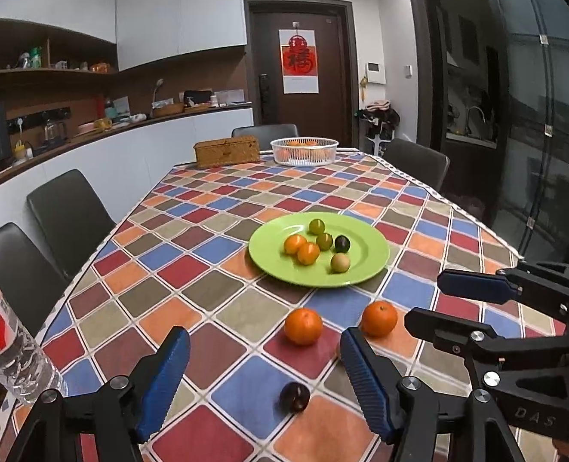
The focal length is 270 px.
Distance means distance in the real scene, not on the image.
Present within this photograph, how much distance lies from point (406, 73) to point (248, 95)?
51.87 inches

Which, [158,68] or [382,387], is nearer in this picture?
[382,387]

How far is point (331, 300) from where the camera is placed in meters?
0.32

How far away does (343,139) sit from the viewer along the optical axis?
8.049ft

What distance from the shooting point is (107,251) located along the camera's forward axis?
45.3cm

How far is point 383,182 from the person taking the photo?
0.75 metres

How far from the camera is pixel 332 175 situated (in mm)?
811

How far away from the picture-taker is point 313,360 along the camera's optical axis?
0.779ft

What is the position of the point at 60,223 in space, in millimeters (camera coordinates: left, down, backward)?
(822, -59, -724)

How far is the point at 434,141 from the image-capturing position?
1.77 meters

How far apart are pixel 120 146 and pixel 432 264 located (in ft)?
5.71

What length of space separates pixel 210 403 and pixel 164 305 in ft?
0.53

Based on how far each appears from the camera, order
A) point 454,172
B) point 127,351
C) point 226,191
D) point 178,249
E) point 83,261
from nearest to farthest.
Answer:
1. point 127,351
2. point 178,249
3. point 226,191
4. point 83,261
5. point 454,172

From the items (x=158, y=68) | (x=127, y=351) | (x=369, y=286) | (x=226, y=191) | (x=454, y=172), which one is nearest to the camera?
(x=127, y=351)

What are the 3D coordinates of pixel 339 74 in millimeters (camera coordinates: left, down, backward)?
(-548, -1508, -2188)

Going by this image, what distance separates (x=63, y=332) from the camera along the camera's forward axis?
0.26 metres

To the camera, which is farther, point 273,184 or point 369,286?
point 273,184

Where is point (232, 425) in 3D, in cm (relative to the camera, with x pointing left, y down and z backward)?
(4.1, 16.2, -17.5)

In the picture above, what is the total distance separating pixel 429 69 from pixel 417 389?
2.19m

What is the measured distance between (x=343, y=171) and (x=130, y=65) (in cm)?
183.9

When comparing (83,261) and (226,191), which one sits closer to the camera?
(226,191)

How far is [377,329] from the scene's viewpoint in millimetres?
249

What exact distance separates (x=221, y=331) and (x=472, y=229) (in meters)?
0.55
